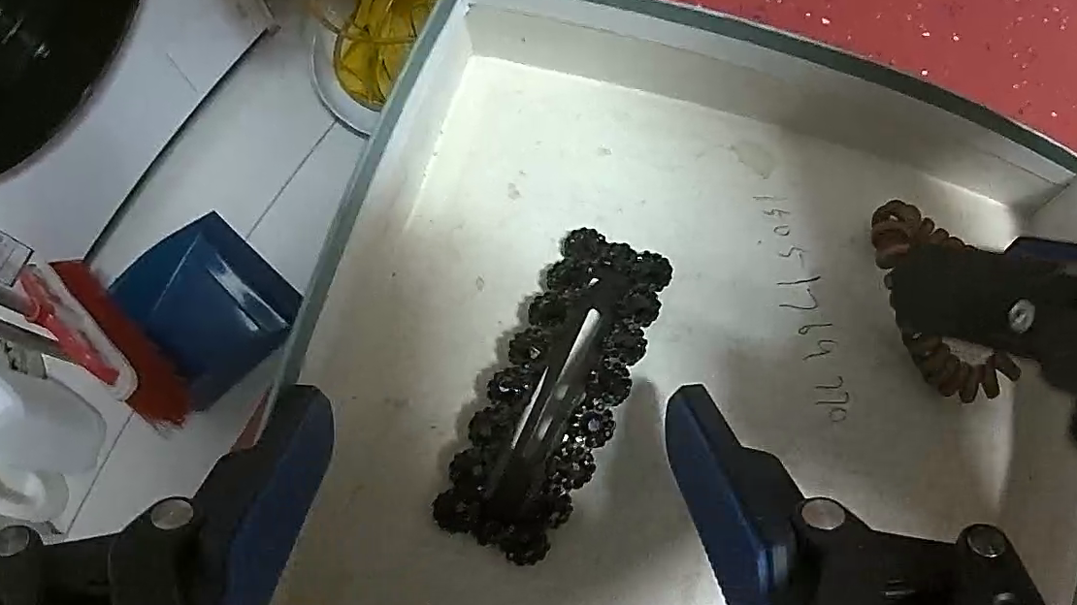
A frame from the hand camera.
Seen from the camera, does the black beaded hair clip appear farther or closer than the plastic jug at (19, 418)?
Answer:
closer
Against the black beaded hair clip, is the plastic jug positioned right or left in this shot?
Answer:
left
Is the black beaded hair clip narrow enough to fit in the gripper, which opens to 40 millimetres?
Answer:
yes
